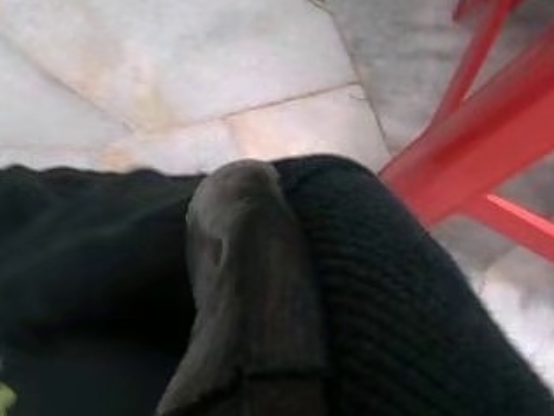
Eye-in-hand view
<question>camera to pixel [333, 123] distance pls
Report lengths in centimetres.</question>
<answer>81.1 cm.</answer>
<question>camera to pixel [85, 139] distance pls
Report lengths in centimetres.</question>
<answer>73.2 cm.</answer>
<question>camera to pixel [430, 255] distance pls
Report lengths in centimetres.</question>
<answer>7.7 cm.</answer>
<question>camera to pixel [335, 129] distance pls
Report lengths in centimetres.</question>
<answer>80.9 cm.</answer>
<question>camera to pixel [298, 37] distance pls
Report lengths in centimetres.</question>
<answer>83.7 cm.</answer>
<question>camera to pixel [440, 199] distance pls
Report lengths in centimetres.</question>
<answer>69.6 cm.</answer>
